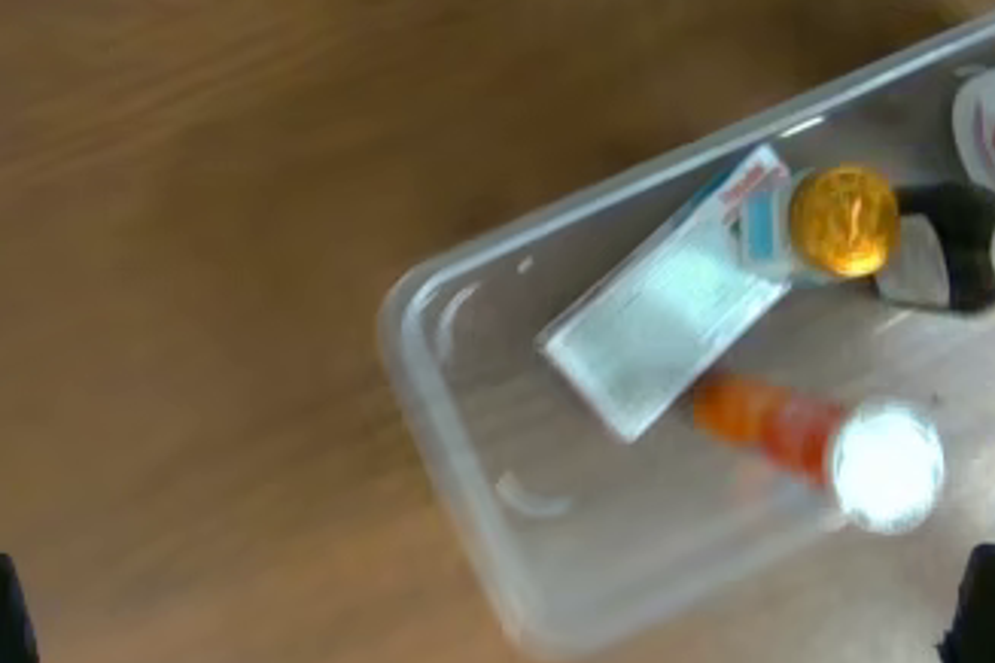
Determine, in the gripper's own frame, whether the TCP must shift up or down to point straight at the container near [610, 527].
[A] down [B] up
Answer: [A]
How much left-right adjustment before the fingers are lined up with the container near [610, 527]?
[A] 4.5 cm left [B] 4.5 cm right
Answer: [B]
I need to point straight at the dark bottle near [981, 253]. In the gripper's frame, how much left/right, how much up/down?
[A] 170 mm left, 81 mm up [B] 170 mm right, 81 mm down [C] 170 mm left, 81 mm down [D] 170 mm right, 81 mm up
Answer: [B]
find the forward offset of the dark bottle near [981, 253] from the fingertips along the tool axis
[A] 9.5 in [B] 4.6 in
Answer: [A]
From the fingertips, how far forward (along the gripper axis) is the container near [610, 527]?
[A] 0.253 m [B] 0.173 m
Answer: [A]
